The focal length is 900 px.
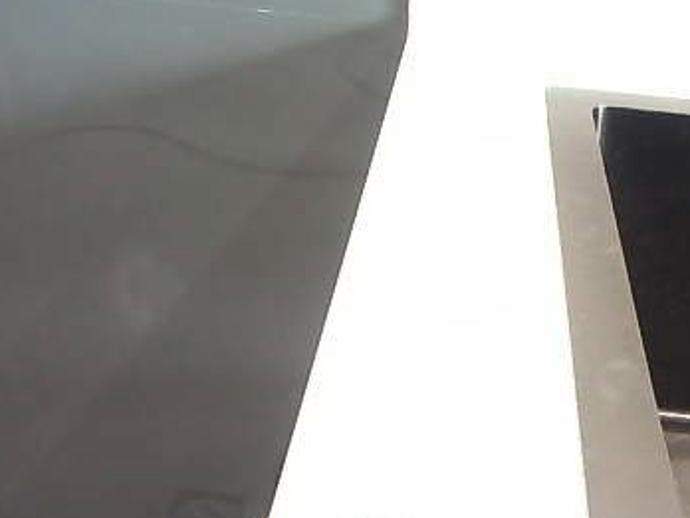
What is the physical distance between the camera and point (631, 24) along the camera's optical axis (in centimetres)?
58.2

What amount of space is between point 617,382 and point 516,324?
39mm

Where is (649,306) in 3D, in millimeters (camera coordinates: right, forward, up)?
(183, 527, -29)

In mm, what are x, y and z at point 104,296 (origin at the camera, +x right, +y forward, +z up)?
(-191, 760, -29)

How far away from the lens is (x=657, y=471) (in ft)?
0.730

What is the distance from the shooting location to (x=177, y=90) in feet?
2.179

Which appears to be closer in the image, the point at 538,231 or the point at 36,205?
the point at 538,231

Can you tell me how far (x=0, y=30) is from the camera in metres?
0.664

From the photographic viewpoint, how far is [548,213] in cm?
35.7

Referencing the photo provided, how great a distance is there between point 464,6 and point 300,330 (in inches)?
11.77

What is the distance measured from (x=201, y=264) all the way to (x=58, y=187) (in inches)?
4.72

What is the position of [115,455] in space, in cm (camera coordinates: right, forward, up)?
(-19.7, 83.8, -17.0)

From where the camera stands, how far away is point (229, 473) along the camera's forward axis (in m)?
0.832

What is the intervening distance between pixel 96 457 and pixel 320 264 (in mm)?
287

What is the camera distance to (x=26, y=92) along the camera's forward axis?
0.684m

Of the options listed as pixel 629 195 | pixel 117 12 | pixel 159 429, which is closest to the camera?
pixel 629 195

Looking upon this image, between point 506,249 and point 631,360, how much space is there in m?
0.077

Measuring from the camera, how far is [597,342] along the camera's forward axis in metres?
0.270

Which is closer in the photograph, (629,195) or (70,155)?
(629,195)

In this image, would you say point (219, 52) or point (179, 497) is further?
point (179, 497)

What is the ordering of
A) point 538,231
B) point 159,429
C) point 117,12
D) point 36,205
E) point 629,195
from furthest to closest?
point 159,429, point 36,205, point 117,12, point 629,195, point 538,231

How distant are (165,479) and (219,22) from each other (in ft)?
1.380

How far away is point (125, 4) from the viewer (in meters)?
0.638
